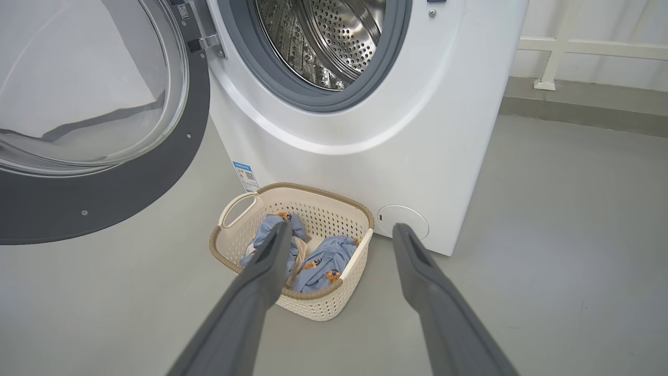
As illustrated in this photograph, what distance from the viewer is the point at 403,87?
36.7cm

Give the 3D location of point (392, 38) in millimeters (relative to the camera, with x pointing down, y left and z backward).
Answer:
(-191, -77, -330)

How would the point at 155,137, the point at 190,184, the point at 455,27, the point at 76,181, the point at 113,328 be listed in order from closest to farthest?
the point at 455,27 < the point at 76,181 < the point at 155,137 < the point at 113,328 < the point at 190,184

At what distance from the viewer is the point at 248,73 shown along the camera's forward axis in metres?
0.490

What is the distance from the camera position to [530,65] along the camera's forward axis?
0.962m

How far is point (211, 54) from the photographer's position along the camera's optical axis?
0.480 meters

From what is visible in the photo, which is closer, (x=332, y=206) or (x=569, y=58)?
(x=332, y=206)

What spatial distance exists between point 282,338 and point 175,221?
0.483m

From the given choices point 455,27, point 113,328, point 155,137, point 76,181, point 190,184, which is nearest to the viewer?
point 455,27

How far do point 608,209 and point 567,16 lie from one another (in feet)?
2.071

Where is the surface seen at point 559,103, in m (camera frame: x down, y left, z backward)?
(-0.290, -0.786, -0.870)

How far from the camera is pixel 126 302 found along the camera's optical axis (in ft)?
1.781

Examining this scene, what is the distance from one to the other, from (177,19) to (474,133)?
0.490 m

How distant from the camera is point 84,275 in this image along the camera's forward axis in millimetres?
614

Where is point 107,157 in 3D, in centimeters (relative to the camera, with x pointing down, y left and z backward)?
(-4.4, 33.6, -37.5)

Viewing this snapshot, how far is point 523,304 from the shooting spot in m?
0.446

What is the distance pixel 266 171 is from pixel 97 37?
0.378m

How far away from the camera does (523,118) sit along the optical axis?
94.3 cm

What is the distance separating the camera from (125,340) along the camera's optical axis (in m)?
0.479

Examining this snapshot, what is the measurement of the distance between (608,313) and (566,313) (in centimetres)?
7.2

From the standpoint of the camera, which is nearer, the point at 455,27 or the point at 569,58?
the point at 455,27

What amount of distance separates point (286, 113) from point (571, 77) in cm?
115.4

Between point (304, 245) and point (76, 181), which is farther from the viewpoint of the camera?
point (304, 245)
